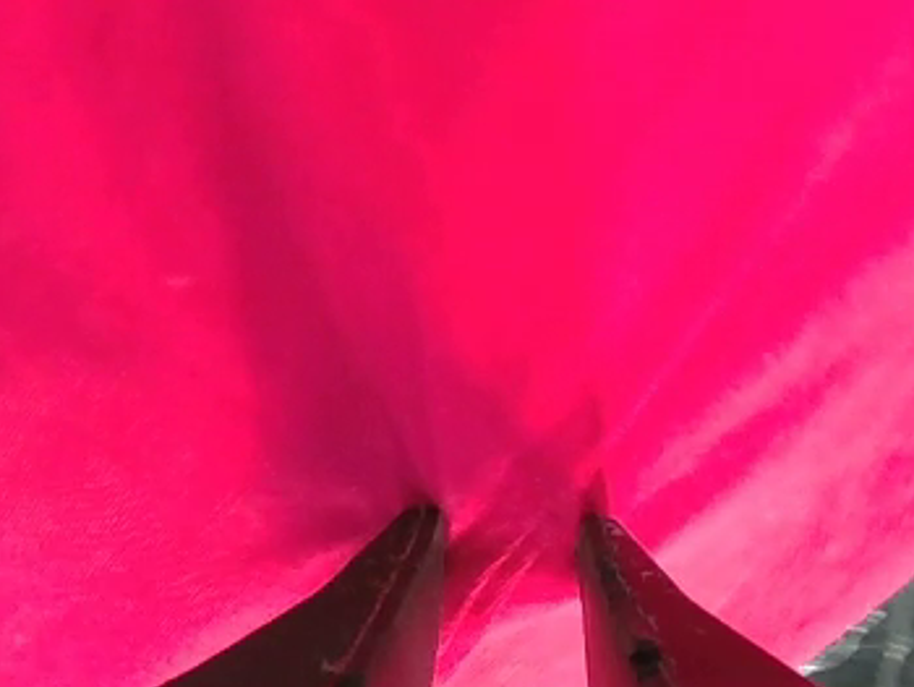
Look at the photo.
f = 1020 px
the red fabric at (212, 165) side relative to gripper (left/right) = Left.
